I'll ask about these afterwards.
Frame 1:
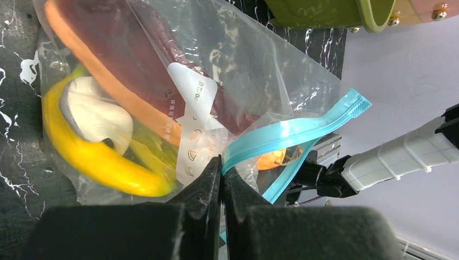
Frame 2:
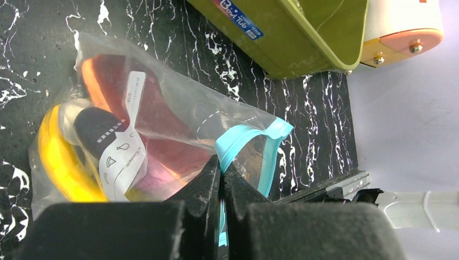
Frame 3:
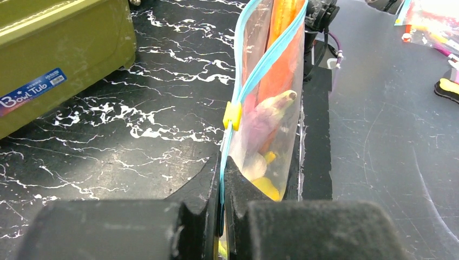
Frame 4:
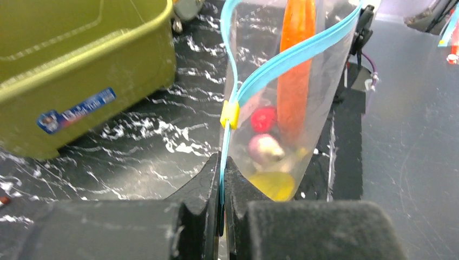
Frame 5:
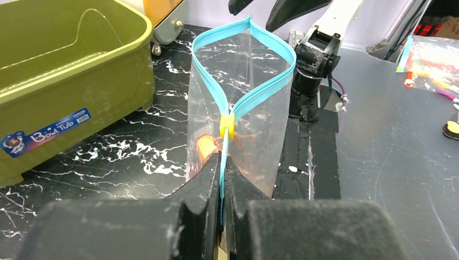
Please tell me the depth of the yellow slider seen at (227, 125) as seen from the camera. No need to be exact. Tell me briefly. 14 centimeters.
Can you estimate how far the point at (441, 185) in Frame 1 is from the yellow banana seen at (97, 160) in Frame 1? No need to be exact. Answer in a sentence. My estimate is 83 centimeters.
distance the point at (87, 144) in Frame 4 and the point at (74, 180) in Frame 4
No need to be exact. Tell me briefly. ~7 centimeters
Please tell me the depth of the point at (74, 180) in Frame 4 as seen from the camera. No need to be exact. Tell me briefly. Close to 40 centimeters.
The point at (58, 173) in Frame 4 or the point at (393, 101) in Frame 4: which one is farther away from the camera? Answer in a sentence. The more distant is the point at (393, 101) in Frame 4.
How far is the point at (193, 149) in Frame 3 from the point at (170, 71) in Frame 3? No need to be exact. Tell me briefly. Around 18 centimeters.
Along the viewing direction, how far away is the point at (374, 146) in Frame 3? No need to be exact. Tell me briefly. Close to 43 centimeters.
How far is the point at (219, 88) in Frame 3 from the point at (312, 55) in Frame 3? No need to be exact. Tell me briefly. About 24 centimeters apart.
